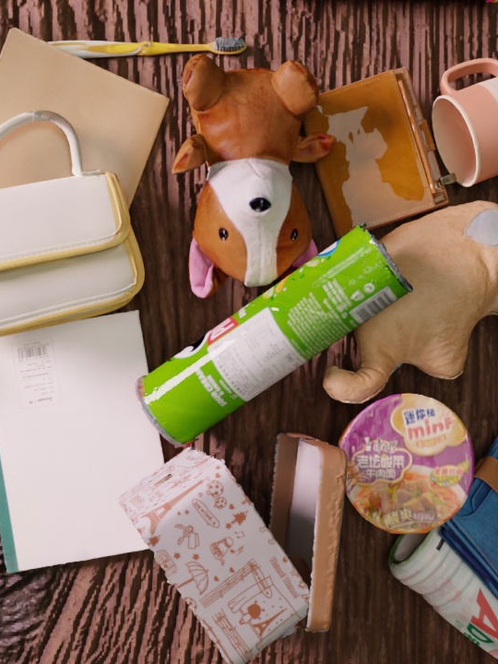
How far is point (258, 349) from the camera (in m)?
0.66
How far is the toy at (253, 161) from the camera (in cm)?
71.6
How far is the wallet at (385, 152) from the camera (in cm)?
75.6
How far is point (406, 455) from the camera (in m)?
0.67
